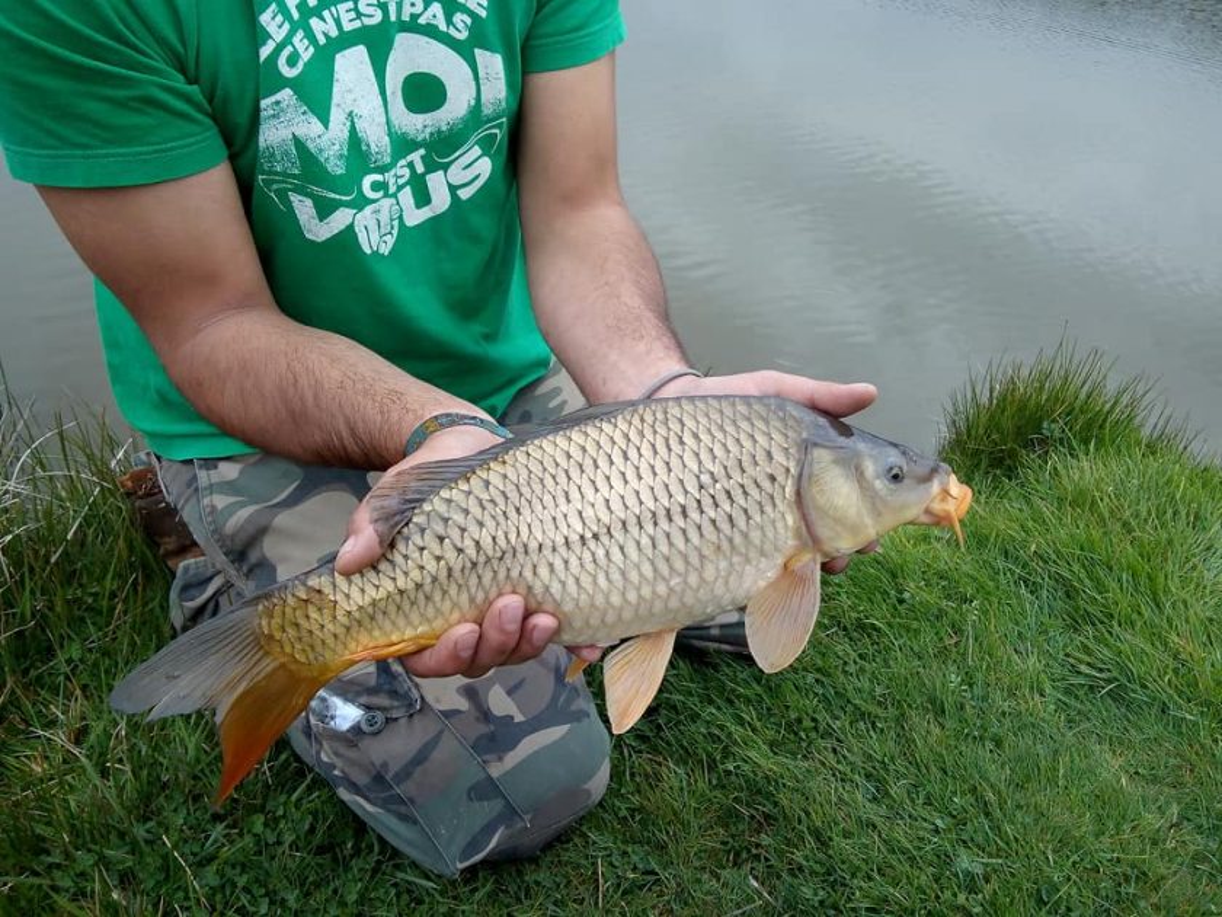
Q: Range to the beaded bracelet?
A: roughly 1.22 meters
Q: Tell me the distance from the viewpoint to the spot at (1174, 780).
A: roughly 1.40 meters
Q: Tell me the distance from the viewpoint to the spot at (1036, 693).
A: roughly 1.48 meters
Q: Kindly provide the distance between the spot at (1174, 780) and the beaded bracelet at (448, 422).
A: roughly 0.64 meters
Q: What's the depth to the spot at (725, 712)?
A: roughly 1.47 meters
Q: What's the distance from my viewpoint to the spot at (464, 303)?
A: roughly 1.50 meters
